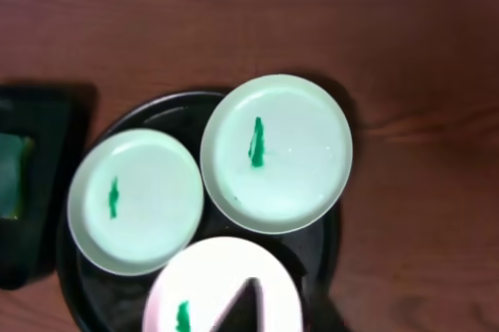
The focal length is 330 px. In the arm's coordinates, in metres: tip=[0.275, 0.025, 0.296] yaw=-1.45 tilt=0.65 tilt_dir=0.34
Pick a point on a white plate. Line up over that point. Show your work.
White plate: pixel (207, 306)
Spot straight below the gripper: (317, 264)
Gap right in the image ≈ -0.130 m
Gap up in the image ≈ -0.051 m
Image right, in the arm's axes = (cos(yaw), sin(yaw)) = (cos(-1.45), sin(-1.45)) = (0.121, -0.993)
Image up, in the arm's axes = (-sin(yaw), cos(yaw)) = (0.993, 0.121)
Move = gap right × image right + gap up × image up = -0.130 × (0.121, -0.993) + (-0.051) × (0.993, 0.121) = (-0.066, 0.123) m
New position = tip + move = (0.275, 0.025) + (-0.066, 0.123) = (0.209, 0.148) m
Length of the move = √((-0.066)² + 0.123²) = 0.140 m
Already lined up (within 0.02 m)? 0.140 ≥ 0.02, so no
